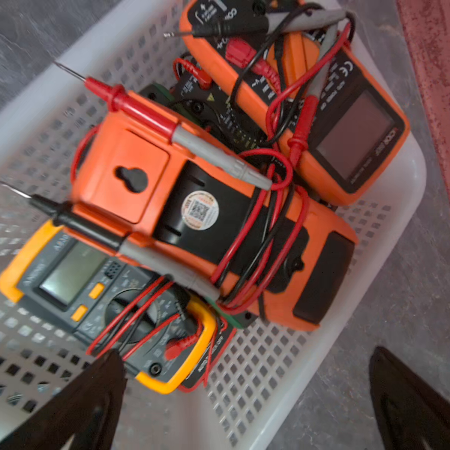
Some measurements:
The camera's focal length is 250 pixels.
Operator: With sorted(objs, key=lambda o: o.x), would the yellow-edged meter at (105, 300) appear after or before a detection at the image's centre column?
Robot: before
Operator: If fog creeps into the image from the bottom edge, which of the yellow-edged meter at (105, 300) or the orange meter at (207, 218) is swallowed first?
Robot: the yellow-edged meter
Operator: If I'm facing the camera, should I look to my left or right of the yellow-edged meter at (105, 300) to find the orange meter at (207, 218)?
Robot: left
